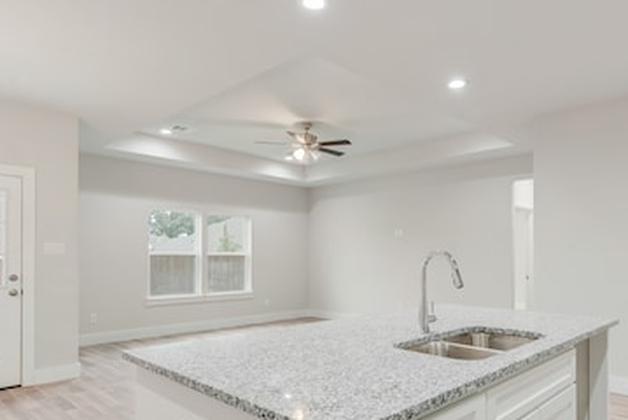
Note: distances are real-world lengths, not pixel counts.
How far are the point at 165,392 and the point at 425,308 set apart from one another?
1.18 m

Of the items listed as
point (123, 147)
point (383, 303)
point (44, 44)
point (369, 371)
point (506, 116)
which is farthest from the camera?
point (383, 303)

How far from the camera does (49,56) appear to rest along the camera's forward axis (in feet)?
11.7

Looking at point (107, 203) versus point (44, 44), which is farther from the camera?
point (107, 203)

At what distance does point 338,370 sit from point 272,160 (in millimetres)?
6402

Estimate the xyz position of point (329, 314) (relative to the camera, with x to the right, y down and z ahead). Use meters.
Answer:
(0.34, 1.97, 8.26)

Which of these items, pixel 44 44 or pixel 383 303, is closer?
pixel 44 44

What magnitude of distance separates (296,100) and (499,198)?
10.5ft

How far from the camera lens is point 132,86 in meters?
4.06

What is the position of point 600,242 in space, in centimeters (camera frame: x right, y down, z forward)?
(268, 30, 387)

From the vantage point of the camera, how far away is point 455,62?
3309 mm

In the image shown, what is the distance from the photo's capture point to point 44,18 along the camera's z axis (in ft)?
9.93

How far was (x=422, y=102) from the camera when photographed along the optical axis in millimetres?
4168

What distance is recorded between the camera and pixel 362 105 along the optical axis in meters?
4.81

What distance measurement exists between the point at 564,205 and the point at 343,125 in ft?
8.79

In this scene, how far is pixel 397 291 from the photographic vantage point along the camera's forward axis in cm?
714

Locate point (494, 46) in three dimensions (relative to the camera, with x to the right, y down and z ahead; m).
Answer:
(1.24, -1.10, 3.04)

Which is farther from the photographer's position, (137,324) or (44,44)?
(137,324)

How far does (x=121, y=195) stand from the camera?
6.71 metres

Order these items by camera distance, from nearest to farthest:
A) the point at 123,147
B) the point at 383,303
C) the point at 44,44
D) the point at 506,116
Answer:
the point at 44,44, the point at 506,116, the point at 123,147, the point at 383,303

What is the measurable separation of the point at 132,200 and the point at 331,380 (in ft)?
20.0

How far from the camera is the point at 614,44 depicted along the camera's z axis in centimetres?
291

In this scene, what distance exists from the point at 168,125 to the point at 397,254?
386 cm
